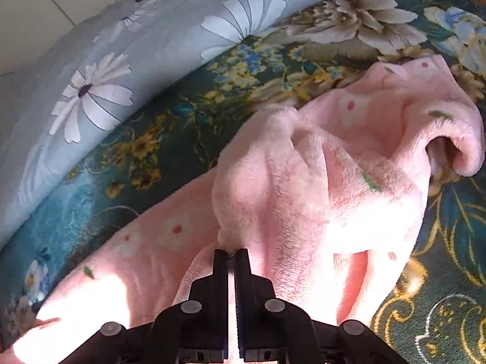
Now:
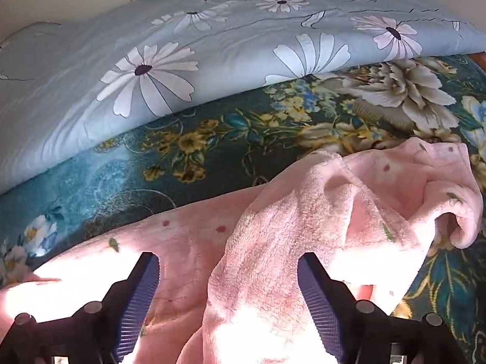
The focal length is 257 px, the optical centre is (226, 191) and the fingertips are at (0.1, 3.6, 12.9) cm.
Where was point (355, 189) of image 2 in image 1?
[320, 139]
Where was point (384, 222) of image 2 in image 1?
[361, 170]
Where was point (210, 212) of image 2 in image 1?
[166, 213]
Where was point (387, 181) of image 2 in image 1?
[357, 120]
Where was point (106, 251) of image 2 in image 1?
[84, 281]
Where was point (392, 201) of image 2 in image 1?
[367, 143]
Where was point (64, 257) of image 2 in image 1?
[53, 296]
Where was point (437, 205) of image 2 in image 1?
[421, 131]
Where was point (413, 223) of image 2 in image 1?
[398, 161]
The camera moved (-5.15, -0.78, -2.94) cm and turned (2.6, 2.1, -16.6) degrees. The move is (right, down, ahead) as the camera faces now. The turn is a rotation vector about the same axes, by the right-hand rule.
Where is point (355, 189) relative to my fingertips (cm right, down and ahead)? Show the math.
Match in image 1: (320, 139)
Lens distortion: too large to triangulate
Estimated depth ≈ 19.6 cm
Right of the camera ≈ 10.8 cm
Down from the camera ≈ -0.2 cm
Offset = (right, down, depth) − fingertips = (10.8, -0.2, 19.6) − (0.1, 3.6, 12.9) = (10.7, -3.8, 6.7) cm
Between the fingers? no
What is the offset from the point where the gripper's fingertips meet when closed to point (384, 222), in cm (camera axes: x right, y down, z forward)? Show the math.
Match in image 1: (361, 170)
Lens distortion: too large to triangulate
Estimated depth ≈ 17.7 cm
Right of the camera ≈ 12.7 cm
Down from the camera ≈ 2.5 cm
Offset = (right, down, depth) − fingertips = (12.7, 2.5, 17.7) − (0.1, 3.6, 12.9) = (12.6, -1.1, 4.8) cm
Between the fingers? no
